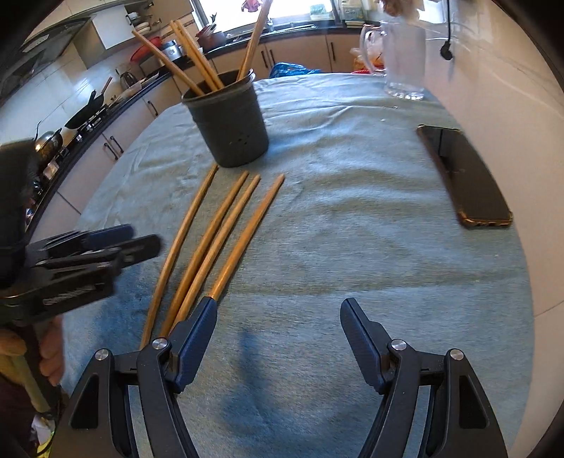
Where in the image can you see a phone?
(465,176)

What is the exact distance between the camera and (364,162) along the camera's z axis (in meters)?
0.205

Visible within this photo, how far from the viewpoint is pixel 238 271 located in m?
0.173

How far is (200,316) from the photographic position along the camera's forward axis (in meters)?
0.097

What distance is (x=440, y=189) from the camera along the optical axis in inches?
6.65

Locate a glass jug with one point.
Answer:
(402, 60)

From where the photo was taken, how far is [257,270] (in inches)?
6.68

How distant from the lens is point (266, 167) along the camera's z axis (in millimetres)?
233

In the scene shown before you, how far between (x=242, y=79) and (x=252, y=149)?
8.6 centimetres

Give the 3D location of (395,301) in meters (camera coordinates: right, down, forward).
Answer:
(0.082, 0.041, 0.132)

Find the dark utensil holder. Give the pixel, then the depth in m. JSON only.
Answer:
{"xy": [229, 123], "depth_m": 0.194}

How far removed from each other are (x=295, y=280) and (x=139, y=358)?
118 mm

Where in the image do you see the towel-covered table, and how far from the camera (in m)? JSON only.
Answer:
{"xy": [353, 229], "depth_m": 0.170}

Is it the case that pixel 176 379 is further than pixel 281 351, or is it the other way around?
pixel 281 351

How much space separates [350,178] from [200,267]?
0.162 metres

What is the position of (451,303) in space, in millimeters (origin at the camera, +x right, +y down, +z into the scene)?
(128, 44, 118)

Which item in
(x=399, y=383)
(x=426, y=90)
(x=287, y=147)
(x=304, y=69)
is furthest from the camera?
(x=304, y=69)

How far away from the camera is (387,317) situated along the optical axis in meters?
0.128

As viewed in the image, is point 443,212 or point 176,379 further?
point 443,212

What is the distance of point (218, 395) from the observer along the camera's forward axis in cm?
12.4

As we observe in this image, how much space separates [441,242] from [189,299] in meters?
0.215
